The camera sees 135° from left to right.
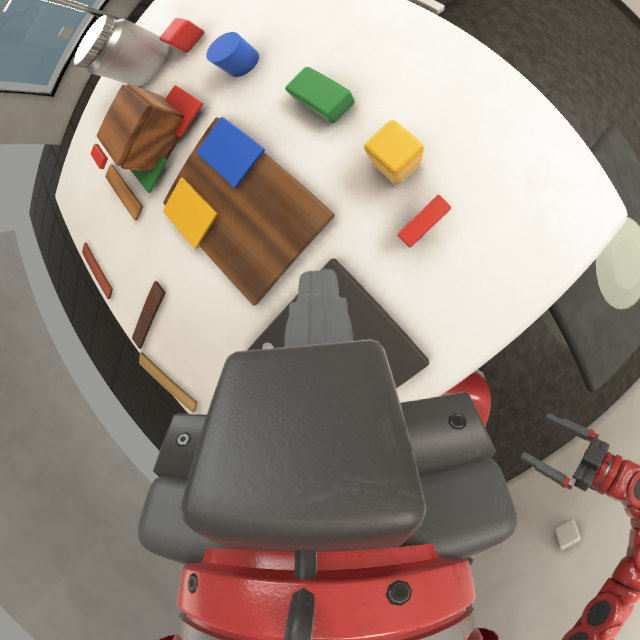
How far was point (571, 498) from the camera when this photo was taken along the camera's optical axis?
0.67 metres

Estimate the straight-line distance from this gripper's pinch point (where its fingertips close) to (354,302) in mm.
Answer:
128

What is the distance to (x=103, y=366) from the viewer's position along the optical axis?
1.99m

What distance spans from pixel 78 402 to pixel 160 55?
12.689 ft

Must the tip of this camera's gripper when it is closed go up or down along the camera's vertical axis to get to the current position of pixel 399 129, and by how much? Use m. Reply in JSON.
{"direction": "up", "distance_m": 0.137}

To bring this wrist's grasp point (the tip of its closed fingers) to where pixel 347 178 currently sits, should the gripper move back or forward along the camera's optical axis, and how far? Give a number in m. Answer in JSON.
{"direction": "forward", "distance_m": 0.098}

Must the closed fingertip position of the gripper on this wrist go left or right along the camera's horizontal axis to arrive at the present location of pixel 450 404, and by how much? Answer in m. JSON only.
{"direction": "right", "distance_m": 0.033}

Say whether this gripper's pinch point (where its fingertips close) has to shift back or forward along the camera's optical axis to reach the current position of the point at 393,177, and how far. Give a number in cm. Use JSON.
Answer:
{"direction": "forward", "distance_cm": 4.9}

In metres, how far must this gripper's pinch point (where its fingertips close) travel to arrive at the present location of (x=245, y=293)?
0.19

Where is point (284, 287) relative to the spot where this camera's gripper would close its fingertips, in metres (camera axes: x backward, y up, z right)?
(-0.158, 0.016, -0.042)

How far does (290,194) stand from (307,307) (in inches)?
7.99

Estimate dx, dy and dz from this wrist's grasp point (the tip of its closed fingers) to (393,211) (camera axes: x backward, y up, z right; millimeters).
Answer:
(-95, 90, 77)

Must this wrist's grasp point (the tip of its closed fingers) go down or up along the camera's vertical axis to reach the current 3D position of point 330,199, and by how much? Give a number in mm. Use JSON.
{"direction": "up", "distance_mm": 108}

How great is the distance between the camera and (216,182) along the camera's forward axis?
298mm

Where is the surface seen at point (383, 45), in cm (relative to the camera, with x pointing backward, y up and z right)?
(-19.6, 32.0, 7.4)

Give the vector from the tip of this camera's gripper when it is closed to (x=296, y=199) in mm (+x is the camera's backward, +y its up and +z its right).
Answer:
(-110, 108, -25)

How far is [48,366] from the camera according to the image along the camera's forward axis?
229.2 cm

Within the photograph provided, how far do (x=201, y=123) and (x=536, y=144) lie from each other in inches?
16.73

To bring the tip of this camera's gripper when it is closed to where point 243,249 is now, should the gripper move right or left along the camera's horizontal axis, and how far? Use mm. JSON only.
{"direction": "left", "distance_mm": 92}

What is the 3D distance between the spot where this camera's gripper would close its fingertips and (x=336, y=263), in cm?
12.4
